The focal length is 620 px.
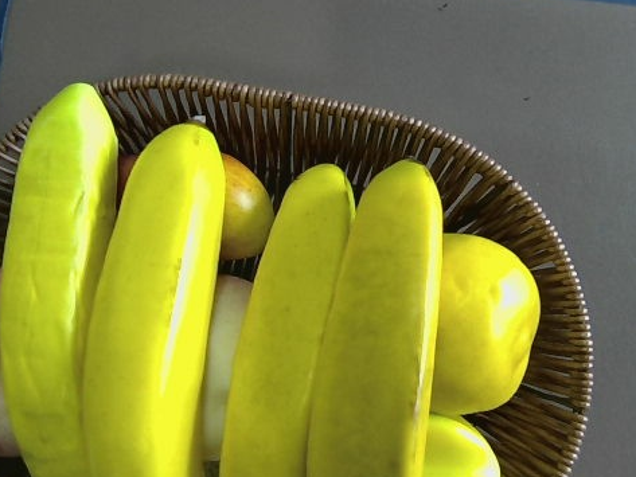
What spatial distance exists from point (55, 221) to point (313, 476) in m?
0.134

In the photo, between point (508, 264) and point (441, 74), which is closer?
point (508, 264)

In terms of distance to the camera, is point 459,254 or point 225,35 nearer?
point 459,254

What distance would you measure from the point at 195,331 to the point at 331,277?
54 millimetres

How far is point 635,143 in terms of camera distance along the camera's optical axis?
31.0cm

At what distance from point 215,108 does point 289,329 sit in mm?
122

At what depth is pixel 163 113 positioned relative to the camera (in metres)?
0.307

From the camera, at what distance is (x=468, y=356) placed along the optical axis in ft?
0.791

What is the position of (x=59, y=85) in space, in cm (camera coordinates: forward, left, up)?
(34.5, 14.3, 8.5)

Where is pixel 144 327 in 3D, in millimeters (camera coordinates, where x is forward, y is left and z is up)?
(220, 61, -31)

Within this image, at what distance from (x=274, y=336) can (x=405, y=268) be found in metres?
0.054

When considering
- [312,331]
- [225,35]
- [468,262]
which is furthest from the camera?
[225,35]

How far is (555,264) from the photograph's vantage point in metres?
0.272

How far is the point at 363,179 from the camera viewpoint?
0.310 m

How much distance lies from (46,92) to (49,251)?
150mm

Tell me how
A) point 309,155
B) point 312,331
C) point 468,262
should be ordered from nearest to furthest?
1. point 312,331
2. point 468,262
3. point 309,155

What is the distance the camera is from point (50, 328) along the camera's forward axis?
22.8 cm

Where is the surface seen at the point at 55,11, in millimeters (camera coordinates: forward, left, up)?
(347, 146, 127)

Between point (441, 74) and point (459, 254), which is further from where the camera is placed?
point (441, 74)

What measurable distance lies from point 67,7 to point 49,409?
8.97 inches

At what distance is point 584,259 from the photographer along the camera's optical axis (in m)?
0.312

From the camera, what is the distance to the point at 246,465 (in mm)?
225

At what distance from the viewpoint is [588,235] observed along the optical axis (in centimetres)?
31.2
